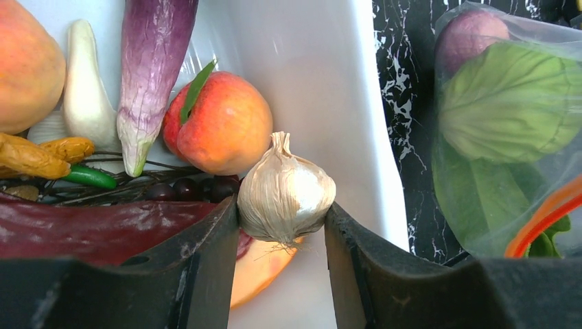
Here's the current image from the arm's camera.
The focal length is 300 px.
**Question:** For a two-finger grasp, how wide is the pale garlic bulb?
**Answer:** roughly 3.9 centimetres

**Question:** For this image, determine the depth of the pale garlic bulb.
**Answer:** About 12.3 centimetres from the camera.

